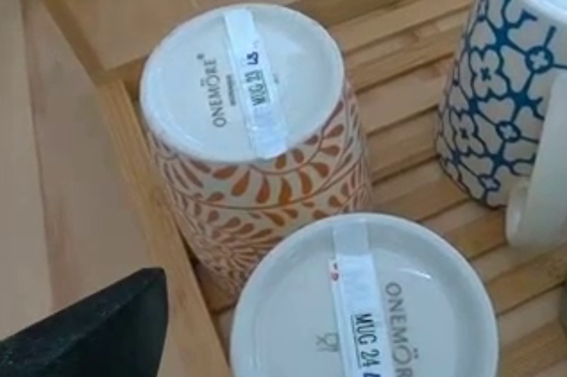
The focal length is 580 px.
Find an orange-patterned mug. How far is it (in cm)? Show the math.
Position in the image: (247, 102)
Opposite edges: (163, 178), (356, 108)
Size in pixels = √((356 − 163)² + (178 − 108)²) = 205 px
True size ≈ 6.6 cm
Depth = focal length × true size ÷ size in pixels = 580 × 6.6 ÷ 205 = 18.7 cm
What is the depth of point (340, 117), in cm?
17.8
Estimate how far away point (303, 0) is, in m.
0.31
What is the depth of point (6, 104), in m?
0.32
